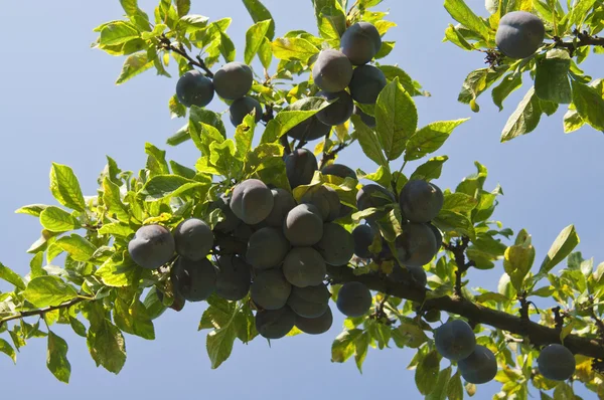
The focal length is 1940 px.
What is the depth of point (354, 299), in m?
1.40
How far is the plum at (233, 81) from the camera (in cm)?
141.9
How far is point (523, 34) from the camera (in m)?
1.33
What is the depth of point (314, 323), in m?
1.35
